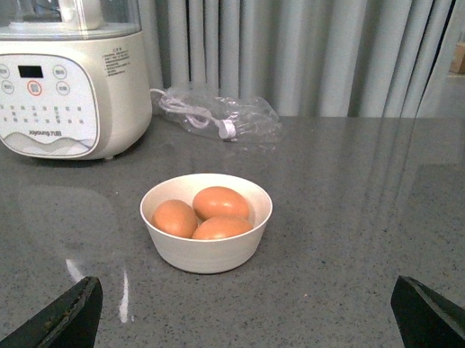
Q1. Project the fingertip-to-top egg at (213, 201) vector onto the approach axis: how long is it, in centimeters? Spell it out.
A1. Twenty-two centimetres.

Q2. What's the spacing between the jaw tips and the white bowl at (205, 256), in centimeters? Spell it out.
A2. Nineteen centimetres.

